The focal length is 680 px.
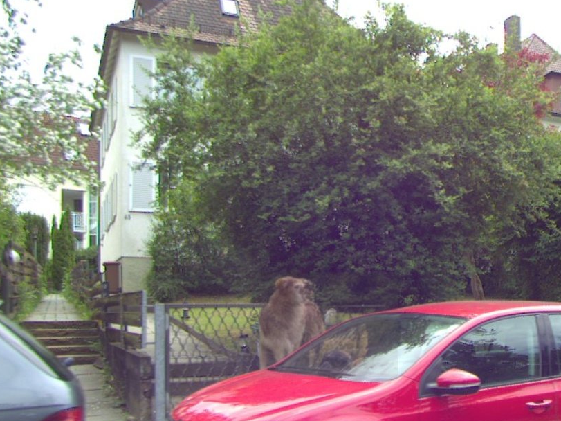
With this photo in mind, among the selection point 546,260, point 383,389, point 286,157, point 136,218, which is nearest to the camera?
point 383,389

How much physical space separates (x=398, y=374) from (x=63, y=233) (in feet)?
131

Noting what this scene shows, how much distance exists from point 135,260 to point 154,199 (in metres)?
2.51

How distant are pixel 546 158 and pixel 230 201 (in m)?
4.30

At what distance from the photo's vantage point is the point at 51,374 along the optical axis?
3.25 metres

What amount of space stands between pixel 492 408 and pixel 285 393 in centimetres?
133

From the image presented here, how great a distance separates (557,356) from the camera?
4.42 m

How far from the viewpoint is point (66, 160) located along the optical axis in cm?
791

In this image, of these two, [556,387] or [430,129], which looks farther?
[430,129]

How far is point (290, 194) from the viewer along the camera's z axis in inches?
338

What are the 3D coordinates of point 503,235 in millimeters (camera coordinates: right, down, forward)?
(4791, 479, 14198)

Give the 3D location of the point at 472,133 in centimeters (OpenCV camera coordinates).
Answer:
(250, -96, 877)

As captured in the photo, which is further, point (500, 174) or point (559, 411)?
point (500, 174)

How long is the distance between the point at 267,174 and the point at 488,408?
16.1ft

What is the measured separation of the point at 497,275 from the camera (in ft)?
72.3

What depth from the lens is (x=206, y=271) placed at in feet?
58.2

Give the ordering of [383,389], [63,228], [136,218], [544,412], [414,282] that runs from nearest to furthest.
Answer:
[383,389], [544,412], [414,282], [136,218], [63,228]

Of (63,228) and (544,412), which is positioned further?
(63,228)

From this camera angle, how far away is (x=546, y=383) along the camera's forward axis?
4255 millimetres

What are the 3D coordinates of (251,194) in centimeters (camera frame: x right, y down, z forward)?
(-36, -20, 903)

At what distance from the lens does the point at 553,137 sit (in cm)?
929

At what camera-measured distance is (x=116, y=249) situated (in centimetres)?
2070

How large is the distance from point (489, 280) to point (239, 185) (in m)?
15.2
